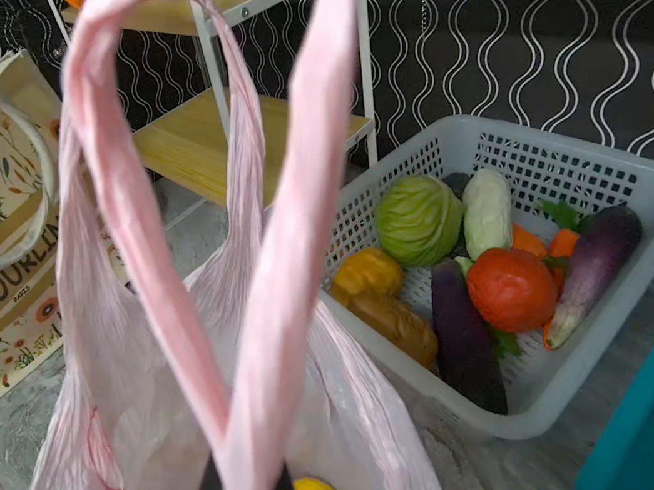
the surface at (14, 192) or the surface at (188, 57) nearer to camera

Pretty sure it's the surface at (14, 192).

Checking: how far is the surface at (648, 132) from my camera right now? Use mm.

495 mm from the camera.

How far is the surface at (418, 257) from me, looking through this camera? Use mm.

Roughly 493 mm from the viewpoint.

